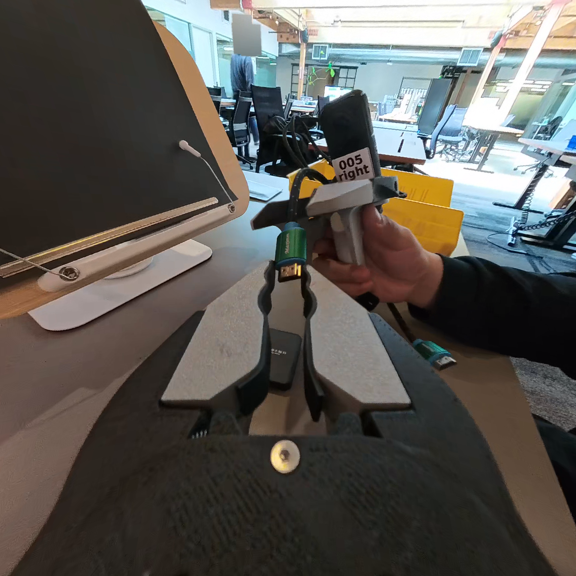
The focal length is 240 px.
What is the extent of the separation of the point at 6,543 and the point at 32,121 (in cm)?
28.7

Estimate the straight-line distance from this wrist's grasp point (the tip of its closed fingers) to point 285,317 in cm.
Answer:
15.4

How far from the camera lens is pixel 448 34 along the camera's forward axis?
494.9 centimetres

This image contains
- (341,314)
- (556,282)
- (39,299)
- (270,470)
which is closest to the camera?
(270,470)

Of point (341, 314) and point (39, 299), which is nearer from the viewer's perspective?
point (341, 314)

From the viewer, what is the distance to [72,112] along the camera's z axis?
0.213 meters

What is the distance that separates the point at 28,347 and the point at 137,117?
0.259 meters

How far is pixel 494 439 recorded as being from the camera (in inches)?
7.93

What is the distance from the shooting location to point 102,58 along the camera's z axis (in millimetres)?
237

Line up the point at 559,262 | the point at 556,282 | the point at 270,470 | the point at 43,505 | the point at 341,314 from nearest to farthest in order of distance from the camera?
the point at 270,470 → the point at 341,314 → the point at 43,505 → the point at 556,282 → the point at 559,262

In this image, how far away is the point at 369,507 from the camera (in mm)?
43

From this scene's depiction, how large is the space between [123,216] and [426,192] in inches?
21.71

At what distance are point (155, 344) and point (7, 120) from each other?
21.1 cm

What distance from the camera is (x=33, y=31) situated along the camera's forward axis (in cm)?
20.1

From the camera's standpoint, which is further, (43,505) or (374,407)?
(43,505)

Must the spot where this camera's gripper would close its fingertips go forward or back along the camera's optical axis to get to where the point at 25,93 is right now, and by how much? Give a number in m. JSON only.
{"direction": "forward", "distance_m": 0.039}

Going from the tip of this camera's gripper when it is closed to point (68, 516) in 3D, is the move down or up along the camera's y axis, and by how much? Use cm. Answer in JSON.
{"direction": "down", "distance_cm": 5.7}

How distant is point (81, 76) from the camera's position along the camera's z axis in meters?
0.222

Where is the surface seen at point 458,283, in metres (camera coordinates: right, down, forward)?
(0.180, -0.005, 0.256)

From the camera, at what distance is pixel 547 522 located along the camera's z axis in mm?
162

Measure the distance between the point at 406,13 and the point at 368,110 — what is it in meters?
7.427

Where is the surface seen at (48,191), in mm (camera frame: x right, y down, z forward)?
(-193, -78, 195)

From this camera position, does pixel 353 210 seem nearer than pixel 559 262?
Yes

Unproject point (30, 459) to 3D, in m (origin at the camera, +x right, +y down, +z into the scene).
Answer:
(-0.181, 0.120, 0.170)

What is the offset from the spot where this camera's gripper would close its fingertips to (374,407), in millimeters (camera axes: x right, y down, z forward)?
(23, 46, -89)

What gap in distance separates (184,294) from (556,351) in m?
0.435

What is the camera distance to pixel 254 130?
443.7 cm
